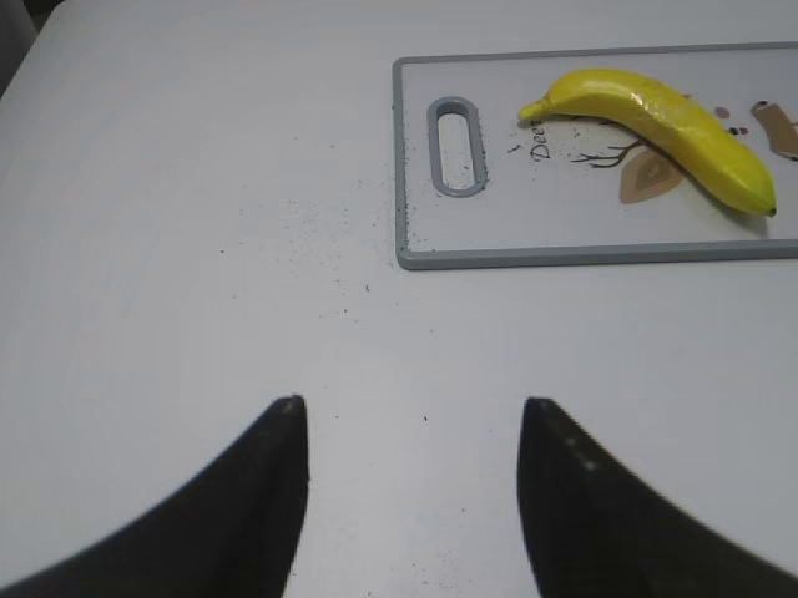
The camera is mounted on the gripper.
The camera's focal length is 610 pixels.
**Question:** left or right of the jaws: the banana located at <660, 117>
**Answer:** right

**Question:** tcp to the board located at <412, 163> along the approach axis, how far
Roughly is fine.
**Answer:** around 15 inches

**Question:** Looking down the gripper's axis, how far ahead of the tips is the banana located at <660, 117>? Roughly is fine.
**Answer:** around 14 inches

